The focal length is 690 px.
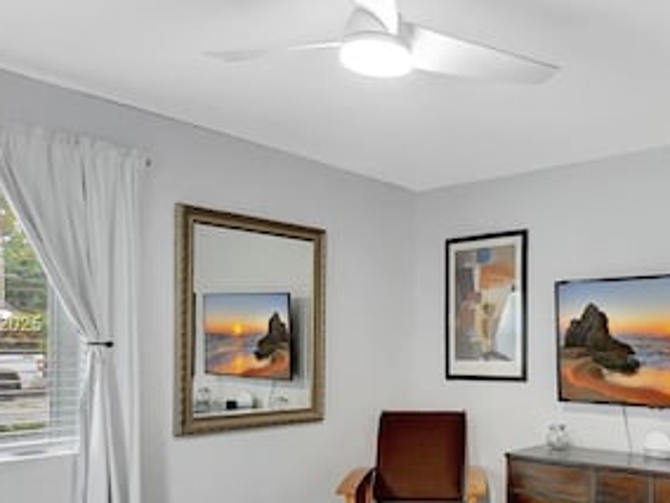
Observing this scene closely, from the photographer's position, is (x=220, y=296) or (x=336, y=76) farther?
(x=220, y=296)

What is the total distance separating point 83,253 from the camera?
11.3ft

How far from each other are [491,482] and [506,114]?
2.43 metres

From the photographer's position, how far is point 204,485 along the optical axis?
3.76 meters

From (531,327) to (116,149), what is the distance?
2.50 m

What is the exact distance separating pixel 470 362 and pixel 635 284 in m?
1.35

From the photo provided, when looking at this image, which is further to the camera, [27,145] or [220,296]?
[220,296]

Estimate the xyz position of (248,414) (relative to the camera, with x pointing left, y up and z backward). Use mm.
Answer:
(450, -914, -3972)

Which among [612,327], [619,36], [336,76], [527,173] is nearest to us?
[619,36]

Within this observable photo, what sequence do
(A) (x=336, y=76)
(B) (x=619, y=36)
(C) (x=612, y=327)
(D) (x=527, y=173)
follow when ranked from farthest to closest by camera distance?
(D) (x=527, y=173)
(C) (x=612, y=327)
(A) (x=336, y=76)
(B) (x=619, y=36)

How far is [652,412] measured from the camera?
3.58 metres

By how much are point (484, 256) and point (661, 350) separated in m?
1.44

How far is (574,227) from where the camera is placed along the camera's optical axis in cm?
412

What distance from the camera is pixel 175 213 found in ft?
12.6

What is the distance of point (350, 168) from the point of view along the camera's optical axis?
15.2 feet

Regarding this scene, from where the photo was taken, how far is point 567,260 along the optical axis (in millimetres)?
4128

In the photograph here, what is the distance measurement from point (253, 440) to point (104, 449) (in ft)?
2.89

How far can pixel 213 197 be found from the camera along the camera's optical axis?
158 inches

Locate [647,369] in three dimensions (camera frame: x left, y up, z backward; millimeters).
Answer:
(-1728, -647, -3531)

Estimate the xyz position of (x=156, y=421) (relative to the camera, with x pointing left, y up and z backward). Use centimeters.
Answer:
(85, -86, -366)

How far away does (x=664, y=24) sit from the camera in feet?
7.78

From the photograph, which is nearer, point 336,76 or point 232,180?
point 336,76

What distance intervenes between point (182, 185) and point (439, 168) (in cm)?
158
